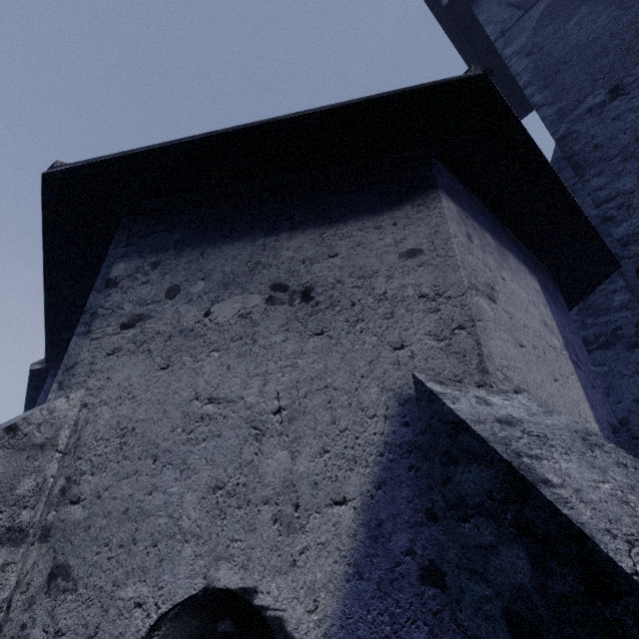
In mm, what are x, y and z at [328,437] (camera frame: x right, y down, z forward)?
(59, 734, 1982)

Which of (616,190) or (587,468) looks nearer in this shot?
(587,468)

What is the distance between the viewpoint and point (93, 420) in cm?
240

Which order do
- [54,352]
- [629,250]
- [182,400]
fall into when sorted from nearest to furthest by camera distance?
1. [182,400]
2. [629,250]
3. [54,352]

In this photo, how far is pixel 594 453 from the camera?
142cm

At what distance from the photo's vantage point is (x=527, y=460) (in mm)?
1301

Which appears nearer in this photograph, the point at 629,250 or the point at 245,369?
the point at 245,369

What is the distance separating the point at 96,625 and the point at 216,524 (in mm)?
799

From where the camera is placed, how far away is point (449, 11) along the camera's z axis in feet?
22.9

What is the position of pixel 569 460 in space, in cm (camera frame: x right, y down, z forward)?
(105, 59, 134)

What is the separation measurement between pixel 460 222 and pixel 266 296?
71.4 inches

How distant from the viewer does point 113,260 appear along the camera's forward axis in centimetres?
326

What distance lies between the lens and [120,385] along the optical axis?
8.21ft

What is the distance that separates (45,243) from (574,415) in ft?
19.1

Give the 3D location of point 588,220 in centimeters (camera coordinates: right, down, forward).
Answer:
(299, -110, 354)

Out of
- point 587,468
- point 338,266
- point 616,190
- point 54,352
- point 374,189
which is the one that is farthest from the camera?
point 54,352

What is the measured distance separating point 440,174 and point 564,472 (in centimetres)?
263

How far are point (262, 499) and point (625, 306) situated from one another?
6487 millimetres

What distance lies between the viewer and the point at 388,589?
1578 mm

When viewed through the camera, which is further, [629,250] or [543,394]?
[629,250]

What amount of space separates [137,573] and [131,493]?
1.45 feet

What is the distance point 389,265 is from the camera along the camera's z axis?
8.22ft

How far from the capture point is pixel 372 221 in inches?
109
